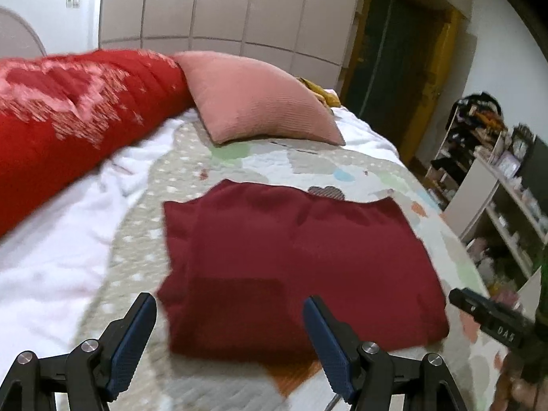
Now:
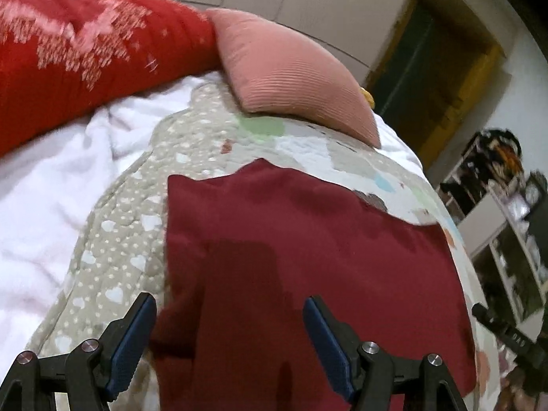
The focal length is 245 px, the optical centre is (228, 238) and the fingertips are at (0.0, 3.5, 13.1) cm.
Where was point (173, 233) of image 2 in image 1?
[171, 238]
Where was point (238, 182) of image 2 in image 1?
[209, 199]
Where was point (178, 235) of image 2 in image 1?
[173, 237]
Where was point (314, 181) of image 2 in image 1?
[264, 187]
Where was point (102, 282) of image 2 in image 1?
[129, 271]
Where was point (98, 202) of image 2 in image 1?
[118, 226]
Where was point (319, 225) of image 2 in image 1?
[268, 217]
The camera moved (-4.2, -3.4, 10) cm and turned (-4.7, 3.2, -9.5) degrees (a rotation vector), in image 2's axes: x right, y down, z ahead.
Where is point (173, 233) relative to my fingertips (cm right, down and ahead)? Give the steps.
Match in image 1: (171, 238)
Lens distortion: too large to triangulate
Depth by eye ≈ 17.6 cm
Right of the camera = (x − centre x) × depth / focal length = (173 − 228) × 17.6 / 245 = -4.0 cm
Down from the camera = (y − centre y) × depth / focal length = (233 − 238) × 17.6 / 245 = -0.4 cm
From the fingertips = (right, down, depth) − fingertips = (-4.0, -0.4, 17.6) − (0.0, 3.5, 13.1) = (-4.0, -3.9, 4.5) cm
Between the fingers? no
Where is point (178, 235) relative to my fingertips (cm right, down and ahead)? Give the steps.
Match in image 1: (173, 237)
Lens distortion: small
Corrected for the turn = (173, 237) rotated by (4.7, -3.2, 9.5) degrees = (161, 206)
Parallax in y = 206 − 235 = -29 px
Pixels from centre = 206 − 238 = -32 px
Depth = (focal length × move down − pixels from centre × move ahead) / parallax = (245 × (-3.4) − (-32) × 10) / (-29) = (-833 − (-320)) / (-29) = -513 / (-29) = 17.7 cm
Right of the camera = (x − centre x) × depth / focal length = (178 − 228) × 17.7 / 245 = -3.6 cm
Down from the camera = (y − centre y) × depth / focal length = (235 − 238) × 17.7 / 245 = -0.2 cm
From the fingertips = (right, down, depth) − fingertips = (-3.6, -0.2, 17.7) − (0.0, 3.5, 13.1) = (-3.6, -3.7, 4.6) cm
Between the fingers? no
